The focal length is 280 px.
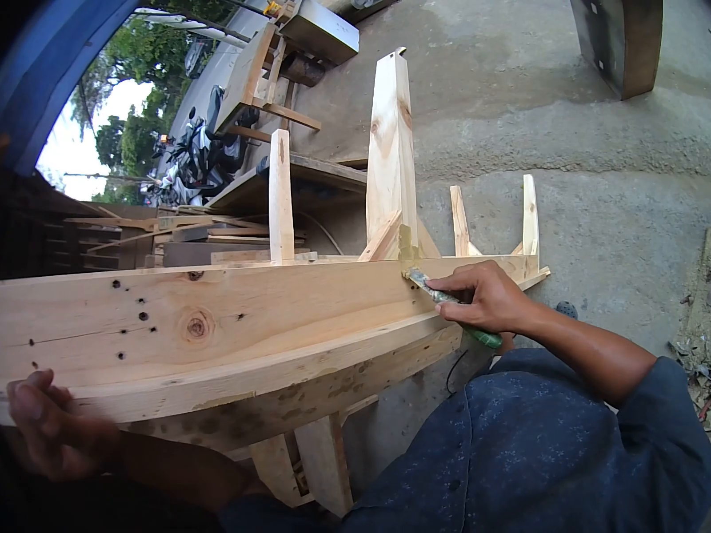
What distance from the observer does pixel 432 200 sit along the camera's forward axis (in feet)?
4.659

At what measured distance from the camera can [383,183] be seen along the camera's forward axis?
1.277ft

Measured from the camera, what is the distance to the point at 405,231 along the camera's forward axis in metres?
0.370

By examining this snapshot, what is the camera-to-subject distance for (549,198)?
1003 millimetres

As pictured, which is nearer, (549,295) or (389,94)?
(389,94)

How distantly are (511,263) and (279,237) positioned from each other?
2.064 feet

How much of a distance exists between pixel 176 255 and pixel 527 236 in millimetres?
2109

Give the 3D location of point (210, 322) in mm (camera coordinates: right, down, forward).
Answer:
(-118, 44, 200)

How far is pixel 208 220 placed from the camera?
1.858 metres

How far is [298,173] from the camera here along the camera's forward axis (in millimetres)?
1145

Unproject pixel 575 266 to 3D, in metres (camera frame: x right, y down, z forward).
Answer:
(0.963, -0.002, 0.938)

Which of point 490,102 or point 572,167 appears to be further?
point 490,102

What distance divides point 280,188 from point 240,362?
513mm

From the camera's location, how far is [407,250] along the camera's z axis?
0.375 m

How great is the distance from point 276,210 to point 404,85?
0.415 meters

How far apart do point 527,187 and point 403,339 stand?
1.048m

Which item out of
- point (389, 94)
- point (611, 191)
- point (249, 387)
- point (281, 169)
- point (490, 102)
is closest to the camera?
point (249, 387)

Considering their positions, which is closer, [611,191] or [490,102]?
[611,191]

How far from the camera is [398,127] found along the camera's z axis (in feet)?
1.200

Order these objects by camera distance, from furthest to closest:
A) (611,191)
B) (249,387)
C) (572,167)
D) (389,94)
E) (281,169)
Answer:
(572,167)
(611,191)
(281,169)
(389,94)
(249,387)

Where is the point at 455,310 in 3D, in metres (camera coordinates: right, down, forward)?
(0.114, 0.050, 0.302)

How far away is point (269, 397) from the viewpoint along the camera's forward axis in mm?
633

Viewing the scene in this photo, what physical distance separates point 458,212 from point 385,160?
101.9 cm
